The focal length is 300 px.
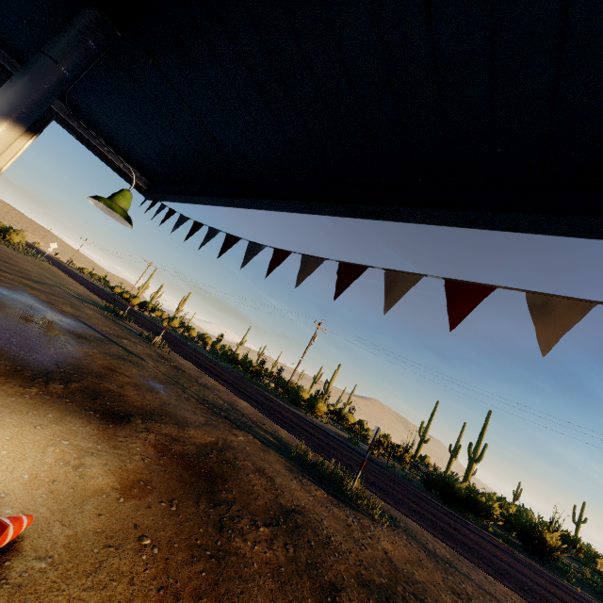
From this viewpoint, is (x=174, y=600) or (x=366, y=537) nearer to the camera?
(x=174, y=600)

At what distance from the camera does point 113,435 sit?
4426mm

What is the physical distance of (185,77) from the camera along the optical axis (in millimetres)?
3295

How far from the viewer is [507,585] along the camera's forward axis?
6.98 m

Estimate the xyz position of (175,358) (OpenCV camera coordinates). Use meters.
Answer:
(-6.23, 2.82, 14.94)

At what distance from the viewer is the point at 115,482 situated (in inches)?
136

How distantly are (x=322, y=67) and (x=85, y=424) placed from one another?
17.3 ft

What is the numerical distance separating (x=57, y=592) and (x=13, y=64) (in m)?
7.19

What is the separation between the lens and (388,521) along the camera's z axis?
6.80m

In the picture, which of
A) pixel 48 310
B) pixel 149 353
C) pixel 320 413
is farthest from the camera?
pixel 320 413

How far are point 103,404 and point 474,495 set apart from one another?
19294mm

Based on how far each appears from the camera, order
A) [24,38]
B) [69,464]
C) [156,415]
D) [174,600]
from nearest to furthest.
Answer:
[174,600]
[69,464]
[24,38]
[156,415]

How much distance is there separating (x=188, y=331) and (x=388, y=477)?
39.5 metres

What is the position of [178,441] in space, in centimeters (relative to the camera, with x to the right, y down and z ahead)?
(-224, 254, 548)

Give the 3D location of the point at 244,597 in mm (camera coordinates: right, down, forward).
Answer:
(-546, 2839, 2889)

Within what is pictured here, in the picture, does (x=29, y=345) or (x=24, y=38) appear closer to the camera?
(x=24, y=38)

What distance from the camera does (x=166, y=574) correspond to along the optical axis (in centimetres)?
270

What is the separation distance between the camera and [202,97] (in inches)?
135

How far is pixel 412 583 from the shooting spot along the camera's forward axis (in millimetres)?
4812

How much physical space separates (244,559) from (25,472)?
2440mm

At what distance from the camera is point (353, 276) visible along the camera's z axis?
2764mm

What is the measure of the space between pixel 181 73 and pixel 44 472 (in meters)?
4.44
